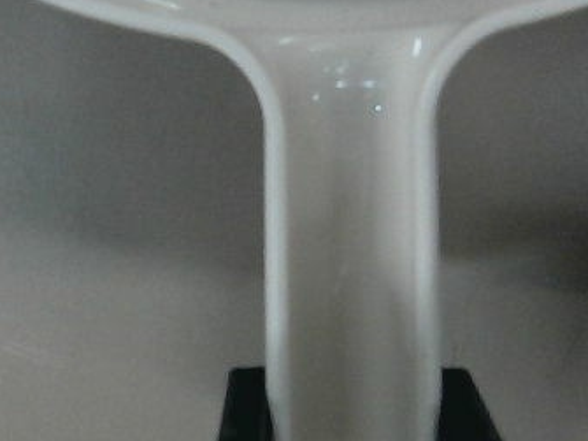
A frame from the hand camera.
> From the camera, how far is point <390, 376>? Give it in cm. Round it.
Maybe 15 cm.
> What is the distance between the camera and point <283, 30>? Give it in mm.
Approximately 159 mm.
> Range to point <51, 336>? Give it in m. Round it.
I'd estimate 0.23 m.
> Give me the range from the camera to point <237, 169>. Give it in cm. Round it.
22 cm from the camera.
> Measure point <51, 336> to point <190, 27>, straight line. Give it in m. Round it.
About 0.11 m apart.
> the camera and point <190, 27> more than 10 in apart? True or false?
false
